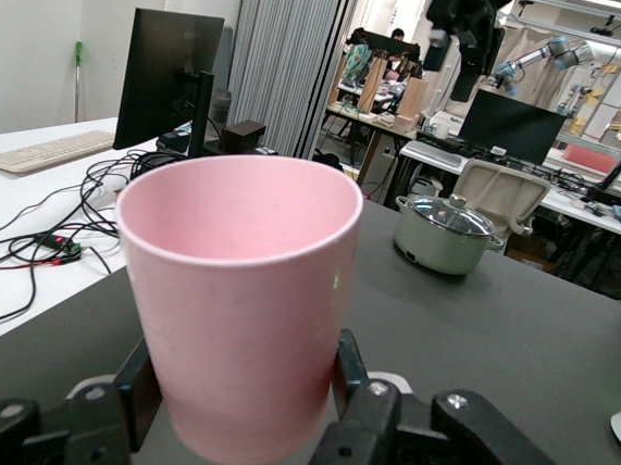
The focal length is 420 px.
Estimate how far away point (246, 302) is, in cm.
9.6
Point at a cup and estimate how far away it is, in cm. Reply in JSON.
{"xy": [240, 291], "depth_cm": 9.4}
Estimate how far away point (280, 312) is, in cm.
9.9
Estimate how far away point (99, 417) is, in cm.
10.2
